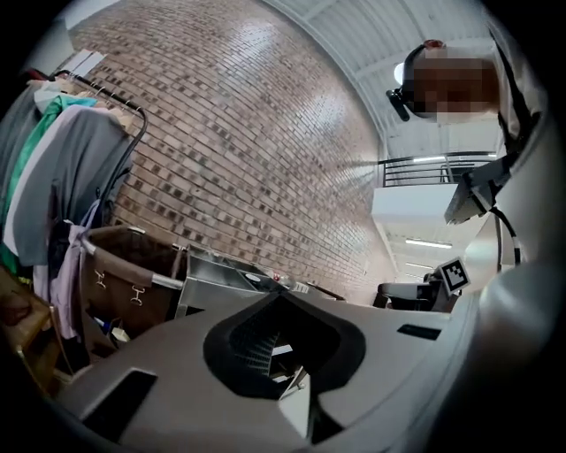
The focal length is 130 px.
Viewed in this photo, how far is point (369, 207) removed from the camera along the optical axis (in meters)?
2.139

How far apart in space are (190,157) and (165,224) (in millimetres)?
393

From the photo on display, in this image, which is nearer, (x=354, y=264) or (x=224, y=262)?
(x=224, y=262)

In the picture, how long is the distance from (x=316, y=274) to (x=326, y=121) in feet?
5.844

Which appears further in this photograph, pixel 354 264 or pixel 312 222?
pixel 354 264

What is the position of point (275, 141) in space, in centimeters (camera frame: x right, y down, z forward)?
(-3.6, -63.8, 95.1)

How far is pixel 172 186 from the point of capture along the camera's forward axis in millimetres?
592

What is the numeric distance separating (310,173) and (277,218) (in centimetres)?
56.3

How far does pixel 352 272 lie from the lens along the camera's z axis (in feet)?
6.367

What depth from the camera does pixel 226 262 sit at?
0.638m

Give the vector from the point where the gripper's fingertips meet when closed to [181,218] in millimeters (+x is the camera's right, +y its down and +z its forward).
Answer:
(-545, -78, 525)

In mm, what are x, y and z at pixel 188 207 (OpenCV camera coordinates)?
(-504, -84, 654)

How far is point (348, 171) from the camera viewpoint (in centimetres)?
163.5

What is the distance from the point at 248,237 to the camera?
0.880m

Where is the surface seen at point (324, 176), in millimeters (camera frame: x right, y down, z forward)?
(457, -480, 1312)

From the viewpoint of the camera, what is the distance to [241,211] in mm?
840

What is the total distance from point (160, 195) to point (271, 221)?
713mm

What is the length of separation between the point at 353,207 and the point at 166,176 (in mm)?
2027

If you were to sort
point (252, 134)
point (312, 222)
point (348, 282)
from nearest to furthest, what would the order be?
point (252, 134), point (312, 222), point (348, 282)

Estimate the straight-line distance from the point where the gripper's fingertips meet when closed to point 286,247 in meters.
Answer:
0.983

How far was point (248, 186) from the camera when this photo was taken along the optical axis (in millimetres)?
852

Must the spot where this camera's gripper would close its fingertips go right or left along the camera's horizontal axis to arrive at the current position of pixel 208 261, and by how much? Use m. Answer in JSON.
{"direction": "left", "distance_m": 0.294}

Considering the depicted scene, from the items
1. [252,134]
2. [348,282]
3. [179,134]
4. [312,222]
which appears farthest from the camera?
[348,282]

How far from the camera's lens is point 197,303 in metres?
0.270

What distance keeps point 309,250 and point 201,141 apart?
47.81 inches

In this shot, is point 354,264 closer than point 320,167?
No

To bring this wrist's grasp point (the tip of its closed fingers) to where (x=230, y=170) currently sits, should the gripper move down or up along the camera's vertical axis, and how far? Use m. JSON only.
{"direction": "up", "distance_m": 0.380}
